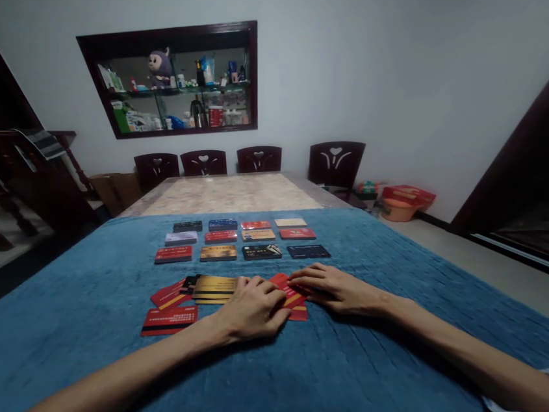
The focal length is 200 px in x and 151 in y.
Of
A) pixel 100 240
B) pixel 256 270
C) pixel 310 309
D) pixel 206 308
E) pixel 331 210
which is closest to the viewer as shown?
pixel 206 308

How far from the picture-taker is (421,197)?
2.162 meters

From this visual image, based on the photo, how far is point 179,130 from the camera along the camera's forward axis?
5.896 feet

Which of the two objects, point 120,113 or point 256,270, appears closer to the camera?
point 256,270

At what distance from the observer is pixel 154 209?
2.596 ft

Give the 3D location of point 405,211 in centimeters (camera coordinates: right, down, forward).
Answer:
(115.9, 8.5, 225.8)

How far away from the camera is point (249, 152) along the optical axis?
192.8 centimetres

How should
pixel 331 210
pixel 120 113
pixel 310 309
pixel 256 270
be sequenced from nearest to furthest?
pixel 310 309 < pixel 256 270 < pixel 331 210 < pixel 120 113

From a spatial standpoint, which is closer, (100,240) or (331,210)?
(100,240)

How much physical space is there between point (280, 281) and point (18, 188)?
1880 millimetres

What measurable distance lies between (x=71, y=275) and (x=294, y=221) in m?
0.630

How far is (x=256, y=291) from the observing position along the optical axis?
304 millimetres

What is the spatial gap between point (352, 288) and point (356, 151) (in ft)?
6.091

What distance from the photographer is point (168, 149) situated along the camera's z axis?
6.031 ft

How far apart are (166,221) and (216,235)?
0.234 m

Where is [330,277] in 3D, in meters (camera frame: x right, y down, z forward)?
(0.089, 0.159, 0.365)

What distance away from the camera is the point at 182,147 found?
1806mm

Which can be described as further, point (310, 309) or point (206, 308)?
point (310, 309)

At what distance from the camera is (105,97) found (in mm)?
1457

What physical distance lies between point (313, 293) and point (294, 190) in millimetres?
762

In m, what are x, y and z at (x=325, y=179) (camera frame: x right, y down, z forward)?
(0.437, -0.310, 2.065)

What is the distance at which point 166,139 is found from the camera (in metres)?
1.826

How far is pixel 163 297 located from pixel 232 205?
1.823 feet
